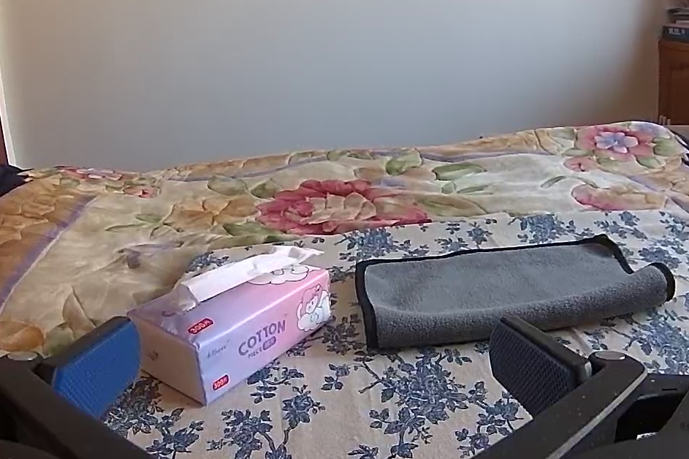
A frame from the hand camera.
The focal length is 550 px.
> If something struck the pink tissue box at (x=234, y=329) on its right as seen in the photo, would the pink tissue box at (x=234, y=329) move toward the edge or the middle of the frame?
the edge
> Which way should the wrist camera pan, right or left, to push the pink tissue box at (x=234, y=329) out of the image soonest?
right
